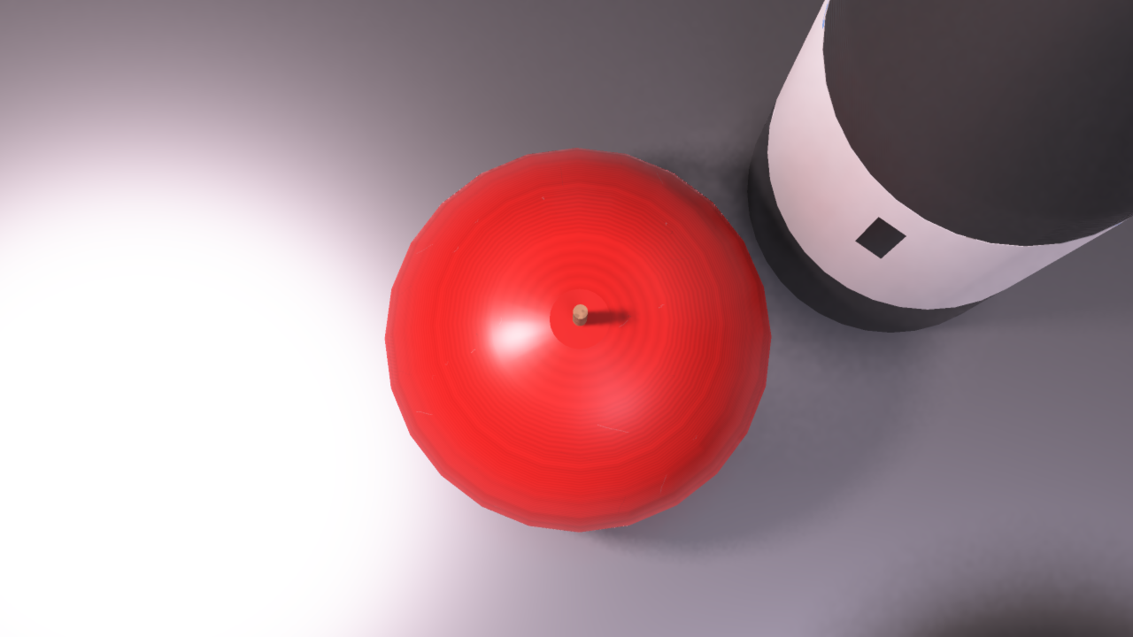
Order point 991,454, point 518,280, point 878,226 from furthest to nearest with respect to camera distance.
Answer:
point 991,454 → point 518,280 → point 878,226

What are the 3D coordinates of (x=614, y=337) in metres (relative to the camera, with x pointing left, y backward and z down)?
(-0.008, -0.327, 0.003)

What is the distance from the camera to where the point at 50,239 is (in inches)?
15.61

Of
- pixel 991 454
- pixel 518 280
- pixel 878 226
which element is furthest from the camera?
pixel 991 454

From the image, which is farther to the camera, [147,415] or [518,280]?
[147,415]

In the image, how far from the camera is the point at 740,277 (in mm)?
342

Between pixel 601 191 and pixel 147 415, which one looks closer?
pixel 601 191

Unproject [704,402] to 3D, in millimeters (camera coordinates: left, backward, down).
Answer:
(-25, -334, 15)

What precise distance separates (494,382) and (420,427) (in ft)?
0.074

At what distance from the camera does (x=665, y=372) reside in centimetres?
32.9

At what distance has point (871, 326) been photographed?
388 mm

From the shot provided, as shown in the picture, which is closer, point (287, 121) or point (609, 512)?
point (609, 512)

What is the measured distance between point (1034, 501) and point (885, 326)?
49mm

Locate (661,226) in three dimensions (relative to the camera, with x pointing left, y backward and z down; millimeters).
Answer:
(-17, -335, -16)

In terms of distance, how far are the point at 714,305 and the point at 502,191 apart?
0.044 m

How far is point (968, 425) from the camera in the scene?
0.393 metres

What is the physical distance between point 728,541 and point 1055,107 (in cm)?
17.3

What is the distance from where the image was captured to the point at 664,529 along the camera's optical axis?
1.279 feet

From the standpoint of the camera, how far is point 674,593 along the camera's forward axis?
38.8 centimetres

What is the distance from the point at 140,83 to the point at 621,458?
14.3cm

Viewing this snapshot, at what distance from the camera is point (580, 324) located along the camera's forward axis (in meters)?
0.324

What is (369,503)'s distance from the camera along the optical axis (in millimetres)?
390

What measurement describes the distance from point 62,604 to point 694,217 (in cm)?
15.6
